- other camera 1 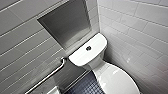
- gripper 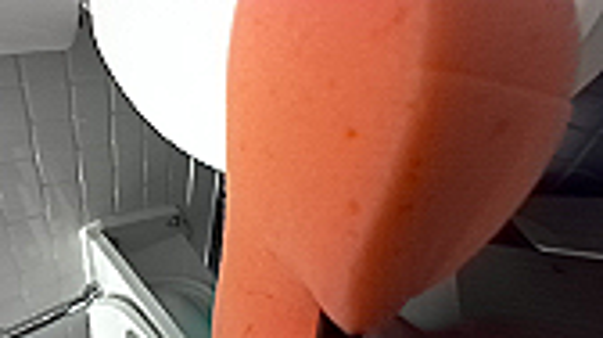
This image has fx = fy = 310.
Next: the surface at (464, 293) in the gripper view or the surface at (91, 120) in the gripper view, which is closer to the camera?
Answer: the surface at (464, 293) in the gripper view
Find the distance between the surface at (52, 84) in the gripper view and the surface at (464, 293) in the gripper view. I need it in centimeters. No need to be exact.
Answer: 84 cm
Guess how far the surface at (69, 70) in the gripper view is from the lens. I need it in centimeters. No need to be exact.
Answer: 67 cm
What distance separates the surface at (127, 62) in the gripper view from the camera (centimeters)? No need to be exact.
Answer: 35 cm
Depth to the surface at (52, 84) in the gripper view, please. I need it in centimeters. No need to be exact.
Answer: 66 cm
